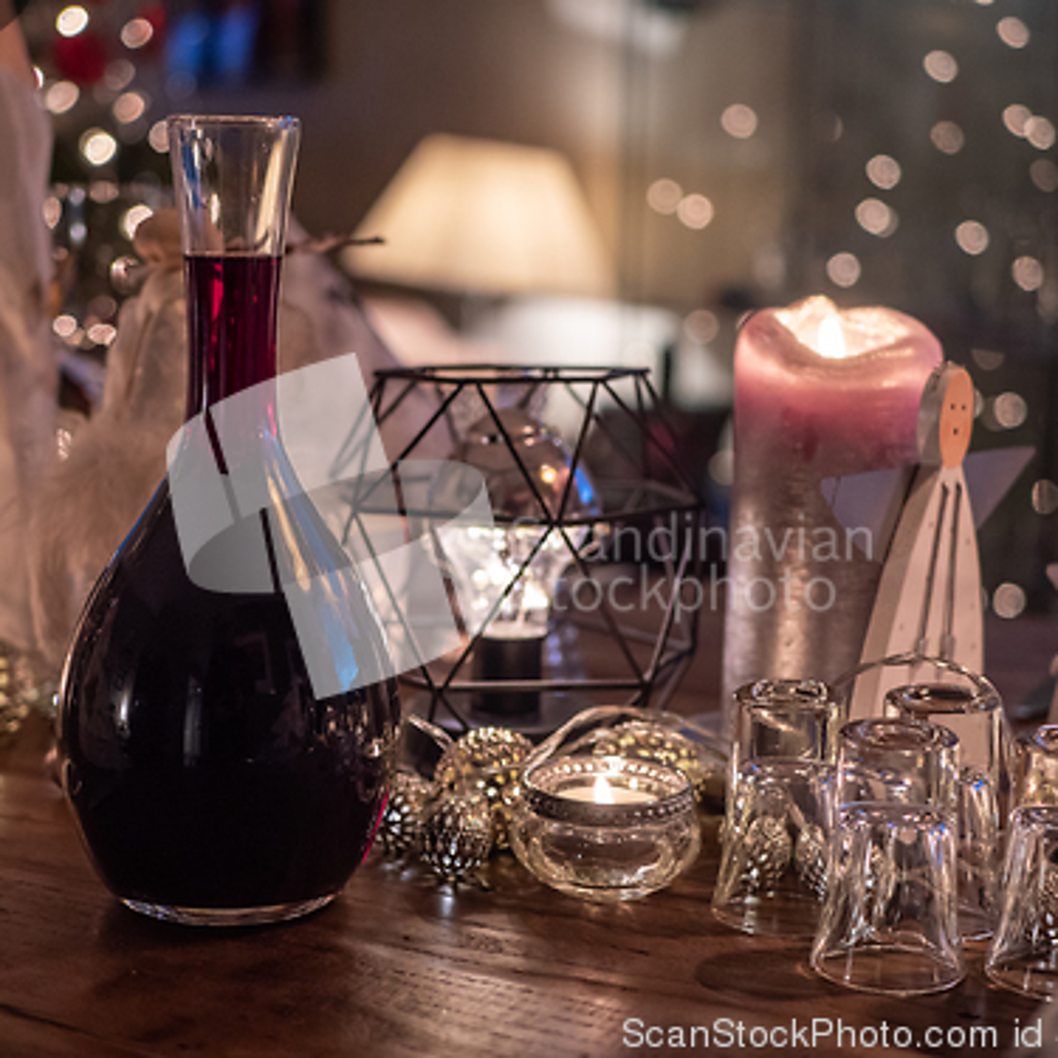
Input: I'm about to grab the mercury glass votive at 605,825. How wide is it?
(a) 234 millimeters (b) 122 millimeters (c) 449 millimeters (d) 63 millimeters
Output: d
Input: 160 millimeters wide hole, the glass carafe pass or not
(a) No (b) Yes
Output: b
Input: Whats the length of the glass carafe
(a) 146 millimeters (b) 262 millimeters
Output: b
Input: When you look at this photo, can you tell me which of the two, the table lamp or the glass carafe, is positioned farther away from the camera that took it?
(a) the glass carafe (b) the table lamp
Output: b
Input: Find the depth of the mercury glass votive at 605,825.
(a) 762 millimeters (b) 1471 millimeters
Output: a
